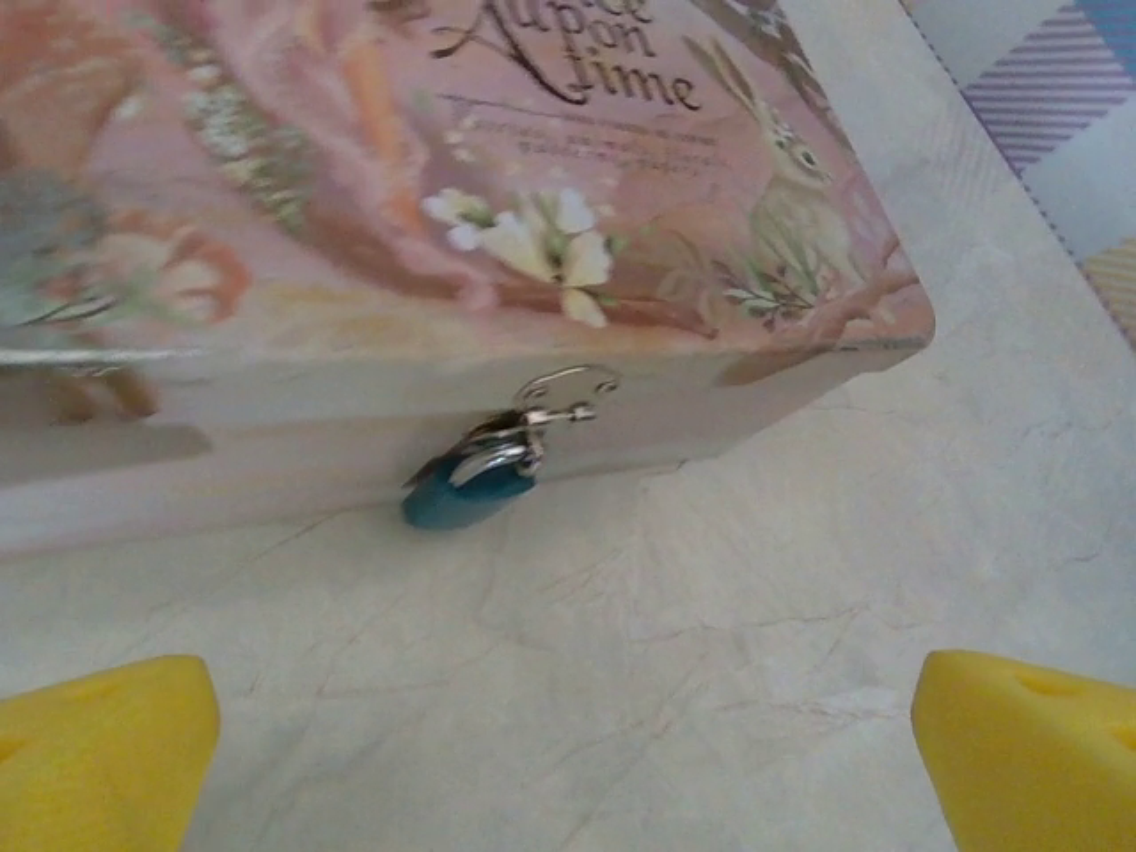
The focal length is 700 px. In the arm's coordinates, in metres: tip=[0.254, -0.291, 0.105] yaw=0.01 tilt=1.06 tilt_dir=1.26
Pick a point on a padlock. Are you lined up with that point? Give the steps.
Padlock: at (467, 483)
Spot straight below the gripper: (376, 746)
Gap right in the image ~ 0.001 m
Gap up in the image ~ 0.050 m
Image right, in the arm's axes = (cos(yaw), sin(yaw)) = (cos(0.01), sin(0.01)) = (1.000, 0.010)
Image up, in the arm's axes = (-sin(yaw), cos(yaw)) = (-0.010, 1.000)
Move = gap right * image right + gap up * image up = 0.001 * (1.000, 0.010) + 0.050 * (-0.010, 1.000) = (0.001, 0.050) m
Target = tip + move = (0.254, -0.291) + (0.001, 0.050) = (0.255, -0.241) m
Length of the move = sqrt(0.001**2 + 0.050**2) = 0.050 m
Lined up (within 0.02 m)? 0.050 >= 0.02, so no
